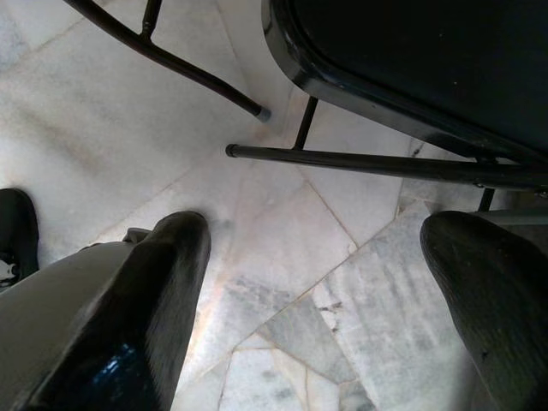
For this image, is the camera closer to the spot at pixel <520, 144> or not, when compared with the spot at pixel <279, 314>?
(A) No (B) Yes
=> B
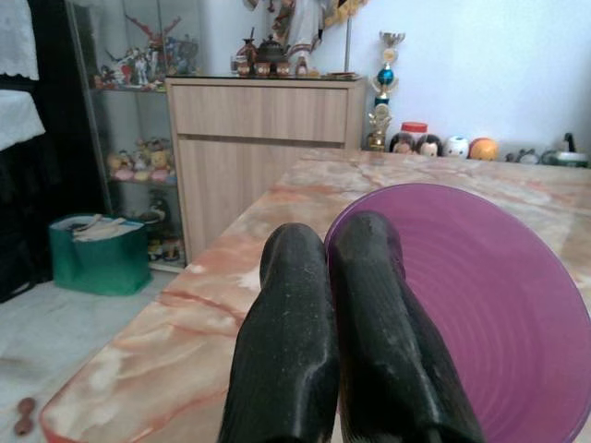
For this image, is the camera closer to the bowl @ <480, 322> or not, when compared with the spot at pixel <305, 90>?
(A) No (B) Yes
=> B
